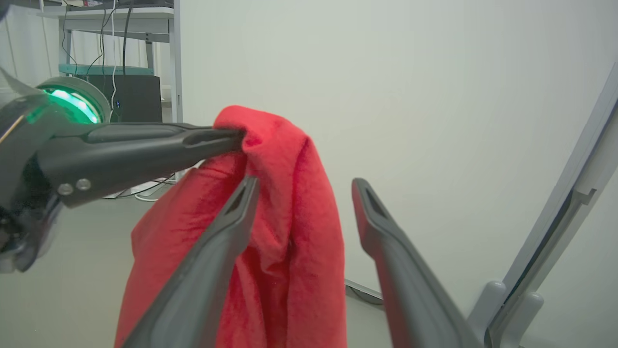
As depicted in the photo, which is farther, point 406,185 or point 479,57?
point 406,185

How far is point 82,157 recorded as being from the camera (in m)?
0.082

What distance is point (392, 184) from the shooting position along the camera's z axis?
0.553 m

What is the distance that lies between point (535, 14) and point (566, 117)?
18.7cm

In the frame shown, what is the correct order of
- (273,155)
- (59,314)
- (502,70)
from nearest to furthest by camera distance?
(273,155) → (502,70) → (59,314)

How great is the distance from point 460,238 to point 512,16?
444mm

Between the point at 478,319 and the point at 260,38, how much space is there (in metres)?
0.879

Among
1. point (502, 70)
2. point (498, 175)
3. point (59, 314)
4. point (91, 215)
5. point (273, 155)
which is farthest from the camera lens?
point (91, 215)

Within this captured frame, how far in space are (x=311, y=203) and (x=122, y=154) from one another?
7.4 cm

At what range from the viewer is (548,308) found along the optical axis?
0.498 metres

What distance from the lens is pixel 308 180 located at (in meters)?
0.096

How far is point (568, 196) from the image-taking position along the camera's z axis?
0.428 metres

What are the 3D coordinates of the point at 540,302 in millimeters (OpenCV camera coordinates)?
(527, 293, 498)

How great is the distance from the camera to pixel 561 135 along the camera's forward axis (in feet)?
1.326

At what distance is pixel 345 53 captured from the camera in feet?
1.665

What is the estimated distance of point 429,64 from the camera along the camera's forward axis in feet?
1.486

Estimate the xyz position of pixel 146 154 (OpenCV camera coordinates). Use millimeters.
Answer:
(-62, -7, 90)

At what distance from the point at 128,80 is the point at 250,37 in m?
1.459

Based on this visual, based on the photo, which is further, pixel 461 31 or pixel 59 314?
pixel 59 314

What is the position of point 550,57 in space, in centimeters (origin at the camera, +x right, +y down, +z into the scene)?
(42.0, -19.8, 37.8)

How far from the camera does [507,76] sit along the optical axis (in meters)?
0.411

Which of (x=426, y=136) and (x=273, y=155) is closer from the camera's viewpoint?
(x=273, y=155)

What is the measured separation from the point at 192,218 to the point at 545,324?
2.646 feet
